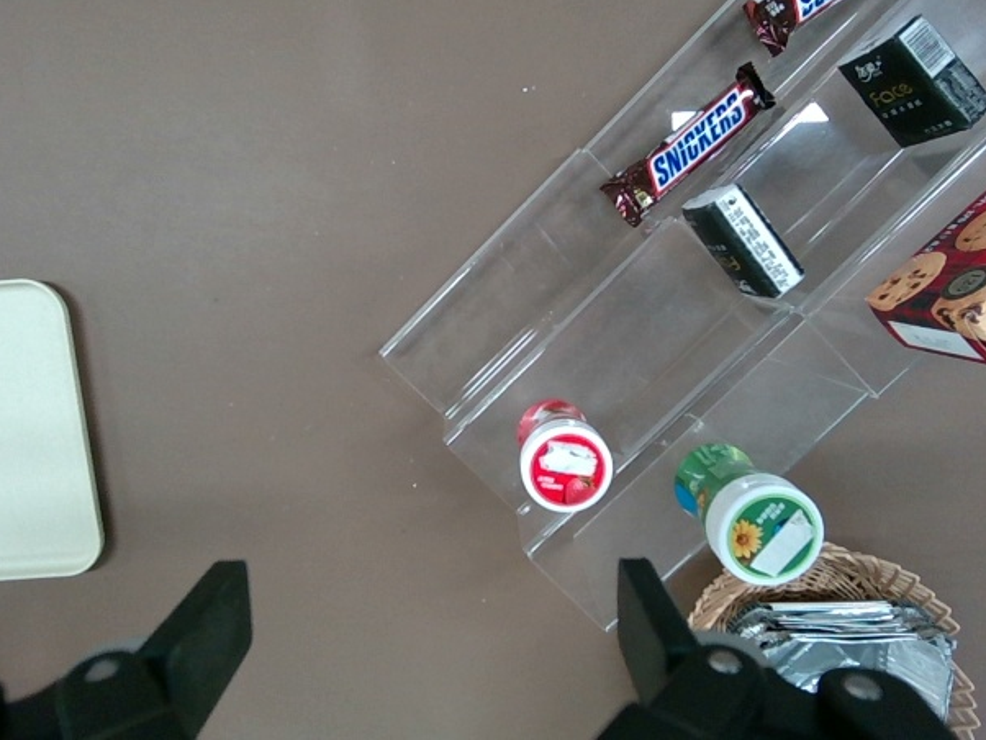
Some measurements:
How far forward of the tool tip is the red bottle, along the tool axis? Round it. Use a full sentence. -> Along the gripper's pointing direction, the red bottle lies ahead of the fingertips by 9 in.
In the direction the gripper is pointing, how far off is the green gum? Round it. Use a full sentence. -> Projected onto the approach axis, the distance from the fingertips to the green gum comes to 6 in.
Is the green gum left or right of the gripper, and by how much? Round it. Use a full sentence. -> The left-right offset of the green gum with respect to the end effector is 6 in right.
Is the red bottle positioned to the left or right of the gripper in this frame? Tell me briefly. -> The red bottle lies to the gripper's right.
